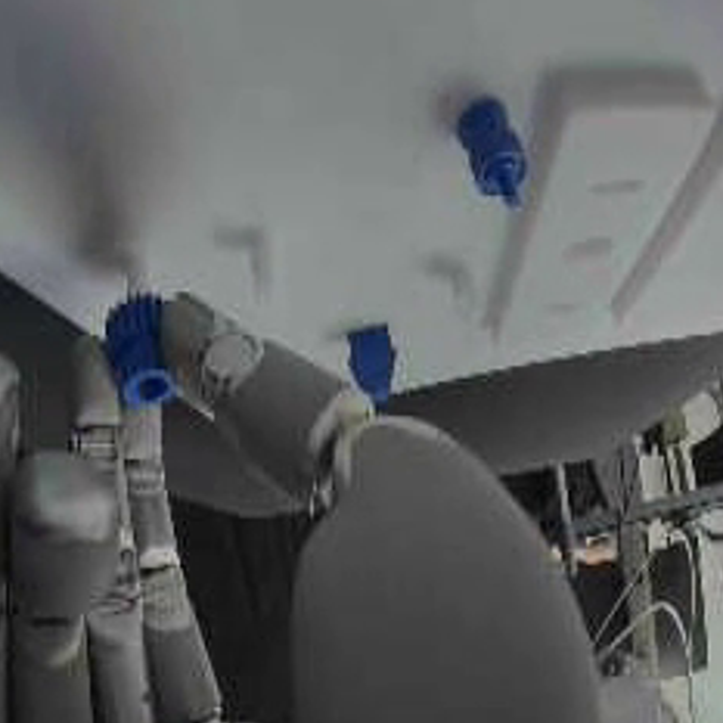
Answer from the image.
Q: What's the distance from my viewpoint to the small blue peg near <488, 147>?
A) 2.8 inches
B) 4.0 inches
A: B
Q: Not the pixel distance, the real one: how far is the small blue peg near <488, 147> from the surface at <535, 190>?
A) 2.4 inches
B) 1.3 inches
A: B
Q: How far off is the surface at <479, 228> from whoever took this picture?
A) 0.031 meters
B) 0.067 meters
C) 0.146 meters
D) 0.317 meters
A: C
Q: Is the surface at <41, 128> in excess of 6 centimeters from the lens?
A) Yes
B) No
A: A
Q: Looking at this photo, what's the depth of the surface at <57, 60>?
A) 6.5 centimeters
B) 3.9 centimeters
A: A
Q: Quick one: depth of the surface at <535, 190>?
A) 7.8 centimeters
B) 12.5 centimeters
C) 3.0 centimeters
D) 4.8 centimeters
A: B
